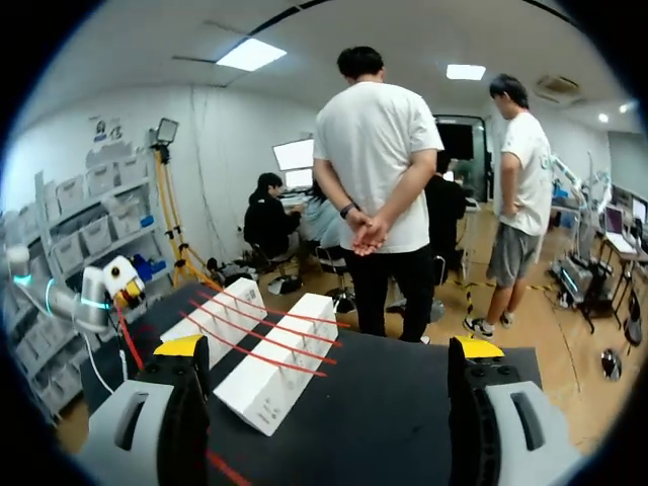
**Question:** The spot at x=183, y=185 and the blocks near x=278, y=376: distance? Give it in m.
**Answer:** 2.64

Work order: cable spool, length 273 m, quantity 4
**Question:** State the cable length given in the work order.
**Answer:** 273 m

**Question:** The blocks near x=278, y=376 is how far from the camera? Give it in m.
**Answer:** 0.27

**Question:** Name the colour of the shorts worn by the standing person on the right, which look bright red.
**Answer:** They're grey, not bright red.

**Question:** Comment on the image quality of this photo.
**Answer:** The photo is brightly lit but slightly soft, with strong fisheye distortion and dark corners.

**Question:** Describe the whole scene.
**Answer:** This is an indoor workspace with a dark table in the foreground, where red strands stretch across two long white blocks between a pair of gripper fingers. Two people in white tops stand beyond the table, and others sit further back near screens. Shelves of bins and a yellow tripod stand on the left, with more equipment on the right.

